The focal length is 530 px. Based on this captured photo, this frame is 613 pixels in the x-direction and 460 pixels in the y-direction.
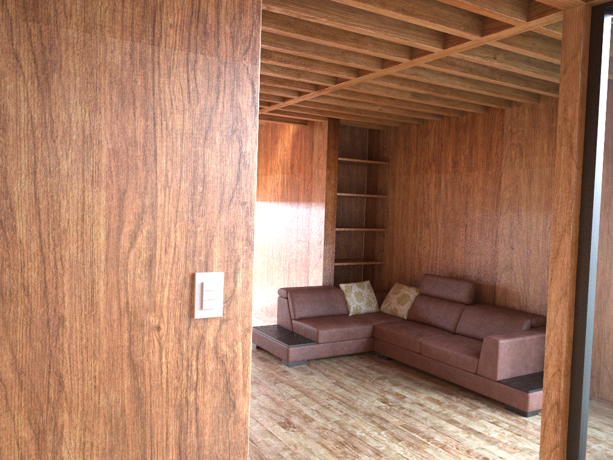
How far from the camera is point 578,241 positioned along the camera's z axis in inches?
94.5

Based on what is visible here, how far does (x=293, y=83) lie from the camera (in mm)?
4125

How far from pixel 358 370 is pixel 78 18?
378 cm

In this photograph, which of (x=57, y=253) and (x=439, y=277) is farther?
(x=439, y=277)

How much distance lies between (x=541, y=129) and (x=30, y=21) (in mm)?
4063

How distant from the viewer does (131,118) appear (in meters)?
1.33

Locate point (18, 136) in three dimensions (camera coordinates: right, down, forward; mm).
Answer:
(-675, -219, 1208)

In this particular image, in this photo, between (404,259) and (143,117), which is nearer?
(143,117)

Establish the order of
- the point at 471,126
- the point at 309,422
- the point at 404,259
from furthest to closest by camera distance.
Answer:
the point at 404,259
the point at 471,126
the point at 309,422

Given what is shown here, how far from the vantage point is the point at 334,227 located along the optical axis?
571cm

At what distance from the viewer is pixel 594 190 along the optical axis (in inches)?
92.2

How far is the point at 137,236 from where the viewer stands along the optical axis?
1360 mm

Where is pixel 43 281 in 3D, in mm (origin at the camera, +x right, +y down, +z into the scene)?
(-640, 114, 1252)

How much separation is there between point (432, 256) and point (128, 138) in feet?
14.6

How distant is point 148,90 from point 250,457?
7.20ft

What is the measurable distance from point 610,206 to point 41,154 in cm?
220

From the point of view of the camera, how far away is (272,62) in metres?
3.44

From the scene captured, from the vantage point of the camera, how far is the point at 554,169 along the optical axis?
14.0 feet

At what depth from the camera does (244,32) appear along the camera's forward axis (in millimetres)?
1480

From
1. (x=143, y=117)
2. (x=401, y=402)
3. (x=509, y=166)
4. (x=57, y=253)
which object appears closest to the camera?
(x=57, y=253)

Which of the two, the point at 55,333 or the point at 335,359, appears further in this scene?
the point at 335,359

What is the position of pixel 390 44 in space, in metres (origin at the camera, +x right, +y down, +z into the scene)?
(0.45, -1.14, 3.20)

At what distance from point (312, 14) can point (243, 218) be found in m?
1.50
